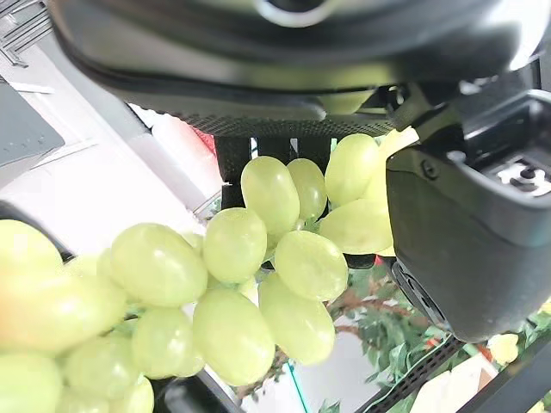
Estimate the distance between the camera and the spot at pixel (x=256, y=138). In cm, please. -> 10.8 cm
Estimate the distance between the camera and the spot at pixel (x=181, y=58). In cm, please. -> 4.6 cm
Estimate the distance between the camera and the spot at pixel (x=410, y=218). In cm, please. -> 7.3 cm
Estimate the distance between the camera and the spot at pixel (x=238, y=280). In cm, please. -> 9.2 cm
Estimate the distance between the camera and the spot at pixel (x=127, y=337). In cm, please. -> 9.4 cm
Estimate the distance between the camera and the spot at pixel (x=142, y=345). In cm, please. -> 9.1 cm
